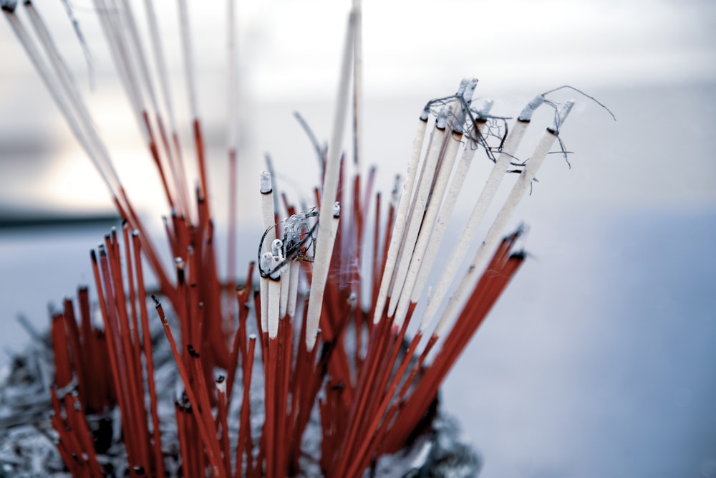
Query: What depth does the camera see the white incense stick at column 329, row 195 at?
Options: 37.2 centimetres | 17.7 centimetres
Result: 37.2 centimetres
